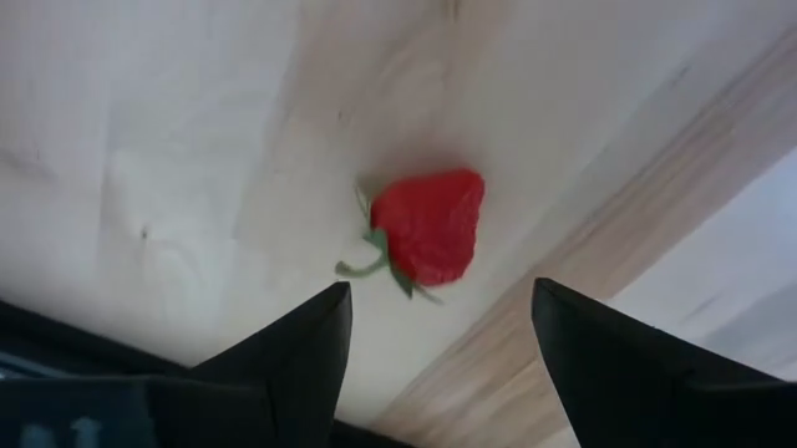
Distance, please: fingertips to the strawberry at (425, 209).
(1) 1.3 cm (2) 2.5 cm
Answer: 2
